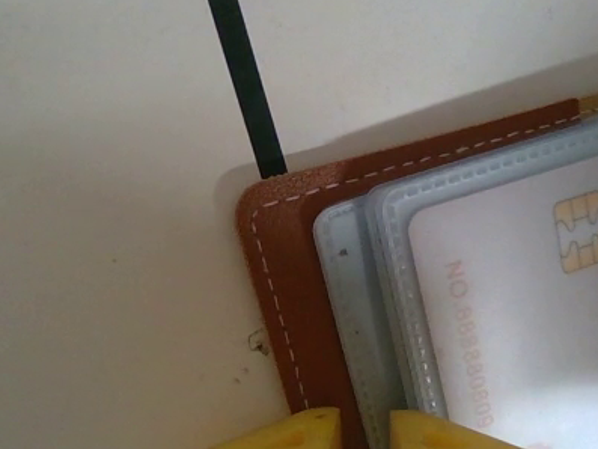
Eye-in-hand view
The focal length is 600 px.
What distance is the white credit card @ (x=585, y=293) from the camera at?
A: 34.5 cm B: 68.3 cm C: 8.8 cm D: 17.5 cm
C

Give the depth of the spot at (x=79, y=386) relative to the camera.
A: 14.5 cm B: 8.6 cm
B

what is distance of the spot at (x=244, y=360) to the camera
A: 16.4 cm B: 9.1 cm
B

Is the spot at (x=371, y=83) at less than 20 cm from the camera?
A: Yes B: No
A

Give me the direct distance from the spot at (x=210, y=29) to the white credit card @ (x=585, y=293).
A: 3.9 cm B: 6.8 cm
B

